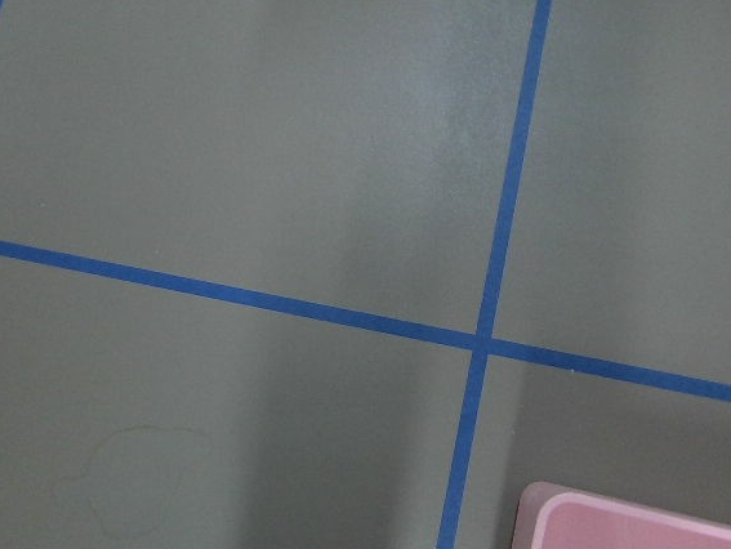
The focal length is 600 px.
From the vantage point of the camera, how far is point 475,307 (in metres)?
0.377

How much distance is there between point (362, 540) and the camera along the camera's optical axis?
0.358 m

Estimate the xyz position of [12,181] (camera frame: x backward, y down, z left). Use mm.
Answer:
(-425, -66, 248)

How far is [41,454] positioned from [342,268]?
22.7 centimetres

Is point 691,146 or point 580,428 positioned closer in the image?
point 580,428

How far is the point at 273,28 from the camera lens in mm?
427

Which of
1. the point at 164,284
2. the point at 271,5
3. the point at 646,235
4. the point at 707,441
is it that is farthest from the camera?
the point at 271,5

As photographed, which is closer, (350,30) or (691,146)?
(691,146)

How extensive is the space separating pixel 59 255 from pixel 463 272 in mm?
273

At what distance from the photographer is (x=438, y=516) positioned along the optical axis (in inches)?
14.03

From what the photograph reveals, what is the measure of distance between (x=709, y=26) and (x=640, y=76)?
6.0 cm

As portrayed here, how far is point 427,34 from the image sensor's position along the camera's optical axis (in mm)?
415

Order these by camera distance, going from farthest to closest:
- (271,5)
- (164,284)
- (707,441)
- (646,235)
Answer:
1. (271,5)
2. (164,284)
3. (646,235)
4. (707,441)

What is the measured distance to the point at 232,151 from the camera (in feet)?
1.355

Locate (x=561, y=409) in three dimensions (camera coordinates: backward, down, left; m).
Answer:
(-0.361, 0.082, -0.120)

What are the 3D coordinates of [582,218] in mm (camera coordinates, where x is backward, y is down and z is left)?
(-381, -36, -140)

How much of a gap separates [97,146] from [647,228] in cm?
37.6

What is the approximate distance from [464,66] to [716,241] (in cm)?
19.9

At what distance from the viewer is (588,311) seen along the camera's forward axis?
1.214 ft

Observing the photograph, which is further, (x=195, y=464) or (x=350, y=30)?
(x=350, y=30)

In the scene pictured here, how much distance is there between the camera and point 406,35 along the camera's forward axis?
416mm

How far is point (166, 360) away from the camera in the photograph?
0.390m

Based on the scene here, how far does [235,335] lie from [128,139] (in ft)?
0.527
